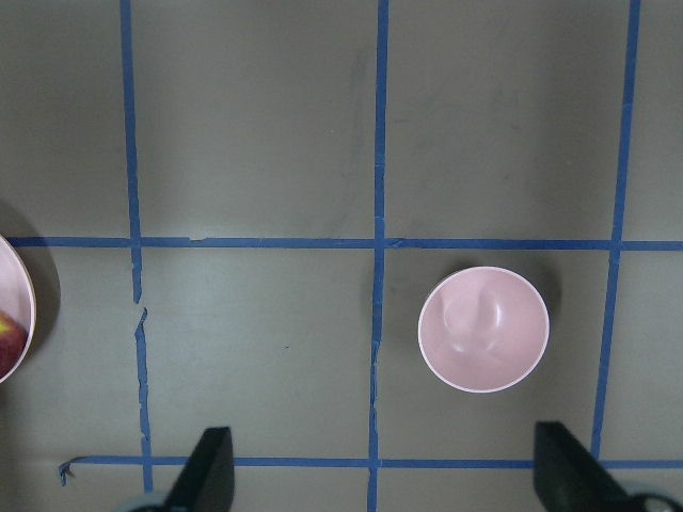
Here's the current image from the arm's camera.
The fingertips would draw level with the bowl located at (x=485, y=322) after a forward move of 34 cm.
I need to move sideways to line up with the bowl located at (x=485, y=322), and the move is 13 cm right.
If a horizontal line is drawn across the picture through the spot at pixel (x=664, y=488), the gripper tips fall above it.
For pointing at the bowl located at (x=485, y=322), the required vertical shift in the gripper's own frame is down.
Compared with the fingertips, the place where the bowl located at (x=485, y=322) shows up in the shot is higher.
